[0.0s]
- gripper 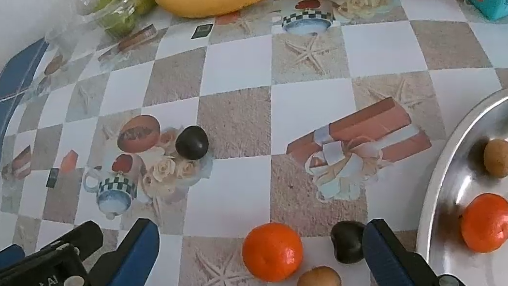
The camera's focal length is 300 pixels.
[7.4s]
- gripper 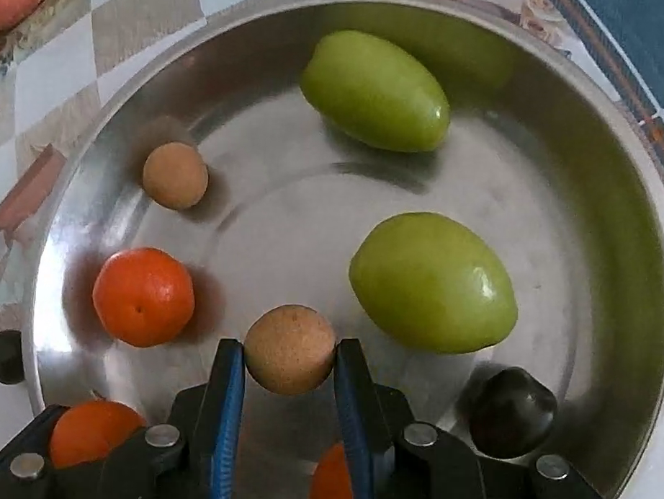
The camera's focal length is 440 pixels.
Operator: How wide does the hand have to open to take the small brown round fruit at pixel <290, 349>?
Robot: The small brown round fruit at pixel <290, 349> measures 24 mm across.
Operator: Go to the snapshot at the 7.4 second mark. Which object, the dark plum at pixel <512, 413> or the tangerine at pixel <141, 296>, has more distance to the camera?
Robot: Between the dark plum at pixel <512, 413> and the tangerine at pixel <141, 296>, the greater distance from the camera belongs to the tangerine.
